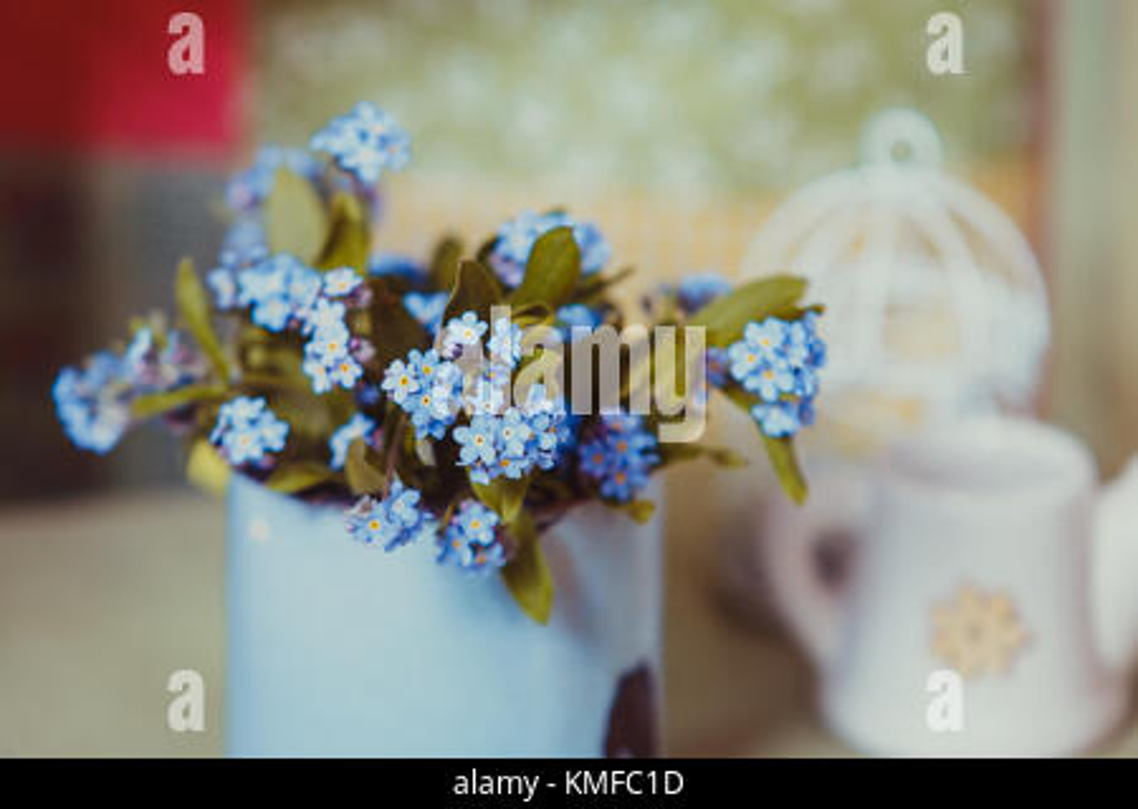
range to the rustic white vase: 407 mm
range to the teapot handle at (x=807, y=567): 494 mm
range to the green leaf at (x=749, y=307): 407 mm
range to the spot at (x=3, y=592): 563 mm
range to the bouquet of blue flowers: 372 mm
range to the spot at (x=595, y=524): 413 mm
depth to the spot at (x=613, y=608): 421 mm
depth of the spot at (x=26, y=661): 515 mm
